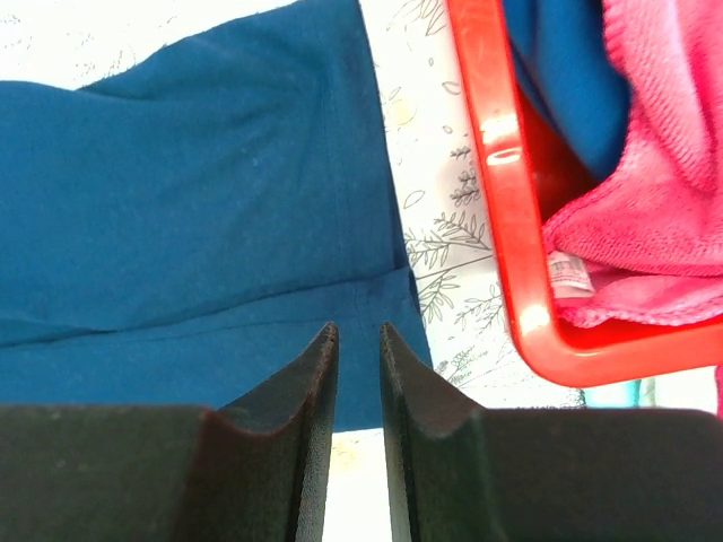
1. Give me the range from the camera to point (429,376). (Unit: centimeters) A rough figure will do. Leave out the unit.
10
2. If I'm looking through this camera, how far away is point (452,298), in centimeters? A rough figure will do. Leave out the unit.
21
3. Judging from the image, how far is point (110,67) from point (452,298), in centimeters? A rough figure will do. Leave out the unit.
20
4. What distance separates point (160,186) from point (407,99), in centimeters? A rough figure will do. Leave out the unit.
12
